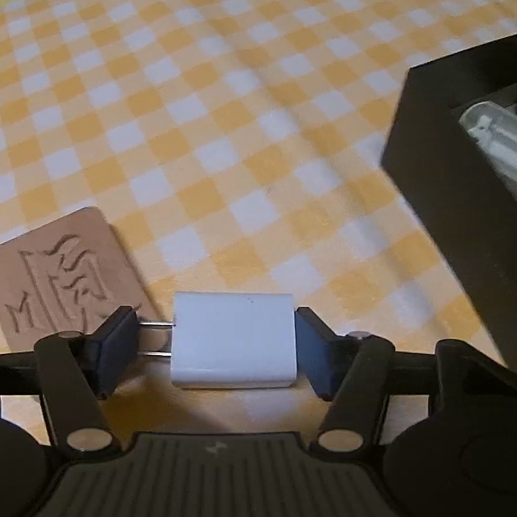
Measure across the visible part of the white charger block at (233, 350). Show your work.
Real size ≈ 3.6 cm
Opposite edges: (233, 387), (235, 293)
Size in the image = √((235 − 233)² + (387 − 293)²) = 94 px
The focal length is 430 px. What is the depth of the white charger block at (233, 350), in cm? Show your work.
Distance from the camera = focal length × real size / size in the image = 430 × 3.6 / 94 = 16.5 cm
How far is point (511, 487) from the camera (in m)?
0.041
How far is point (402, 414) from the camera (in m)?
0.151
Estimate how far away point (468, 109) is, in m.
0.203
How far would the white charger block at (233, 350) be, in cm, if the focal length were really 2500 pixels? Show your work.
Distance from the camera = focal length × real size / size in the image = 2500 × 3.6 / 94 = 95.7 cm
